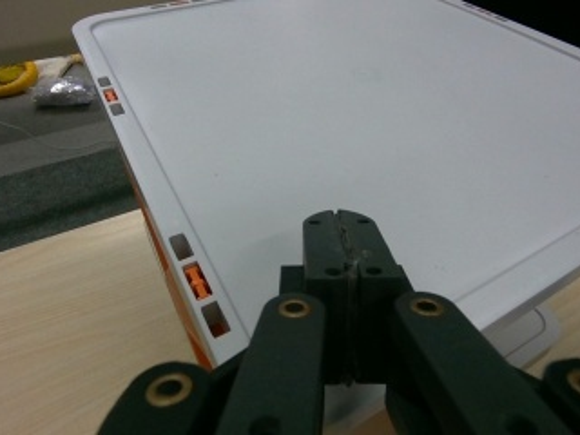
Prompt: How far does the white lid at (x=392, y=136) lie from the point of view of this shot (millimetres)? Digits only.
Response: 158

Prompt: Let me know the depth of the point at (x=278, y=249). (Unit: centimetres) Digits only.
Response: 9.9

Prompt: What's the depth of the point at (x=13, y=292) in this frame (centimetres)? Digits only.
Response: 30.3

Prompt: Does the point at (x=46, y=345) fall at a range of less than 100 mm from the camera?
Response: no

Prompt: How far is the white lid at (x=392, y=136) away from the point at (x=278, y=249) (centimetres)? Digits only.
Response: 8.4

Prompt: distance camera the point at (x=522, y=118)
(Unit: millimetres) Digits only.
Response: 167

